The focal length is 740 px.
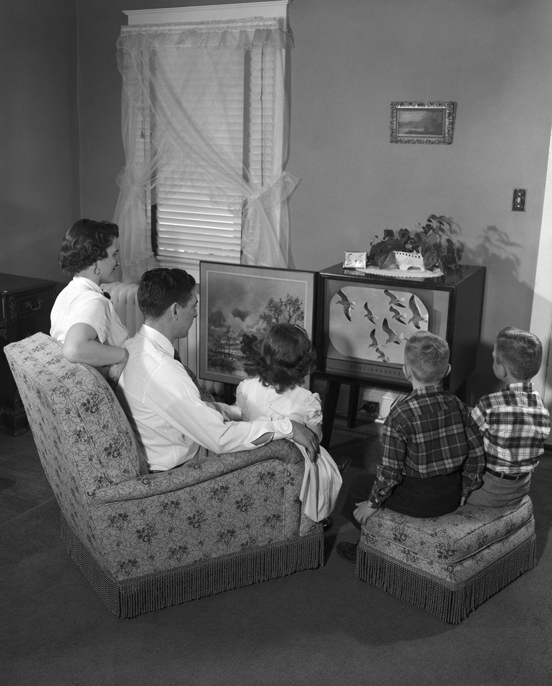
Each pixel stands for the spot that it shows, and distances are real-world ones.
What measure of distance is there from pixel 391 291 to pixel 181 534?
1.80 meters

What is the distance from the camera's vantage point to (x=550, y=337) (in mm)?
4152

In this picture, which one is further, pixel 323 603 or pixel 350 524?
pixel 350 524

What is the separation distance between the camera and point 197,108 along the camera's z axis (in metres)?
4.86

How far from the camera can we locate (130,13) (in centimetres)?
496

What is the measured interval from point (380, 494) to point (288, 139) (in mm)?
2667

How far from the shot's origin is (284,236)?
4.79 meters

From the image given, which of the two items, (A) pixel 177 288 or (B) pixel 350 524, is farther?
(B) pixel 350 524

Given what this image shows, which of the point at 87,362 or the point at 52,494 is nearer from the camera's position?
the point at 87,362

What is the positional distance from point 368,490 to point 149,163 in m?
2.99

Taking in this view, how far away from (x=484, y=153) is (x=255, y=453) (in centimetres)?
239

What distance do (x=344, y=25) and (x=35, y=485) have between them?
3123mm

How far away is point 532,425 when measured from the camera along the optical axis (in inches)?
111

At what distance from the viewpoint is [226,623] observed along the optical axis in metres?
2.70

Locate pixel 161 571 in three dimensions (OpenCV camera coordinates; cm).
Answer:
(-42, 83, 271)

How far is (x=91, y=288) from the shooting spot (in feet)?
10.2

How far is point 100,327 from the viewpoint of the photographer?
9.67 ft

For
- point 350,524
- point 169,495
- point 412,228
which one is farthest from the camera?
point 412,228

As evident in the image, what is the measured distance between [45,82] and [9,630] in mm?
3767

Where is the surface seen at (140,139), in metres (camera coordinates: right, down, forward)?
(-0.93, -1.40, 5.11)

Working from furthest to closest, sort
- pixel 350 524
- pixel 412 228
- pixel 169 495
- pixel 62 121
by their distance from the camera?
1. pixel 62 121
2. pixel 412 228
3. pixel 350 524
4. pixel 169 495

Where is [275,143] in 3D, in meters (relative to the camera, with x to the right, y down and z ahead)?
(0.00, -1.26, 4.70)

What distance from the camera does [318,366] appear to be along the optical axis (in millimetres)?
4121
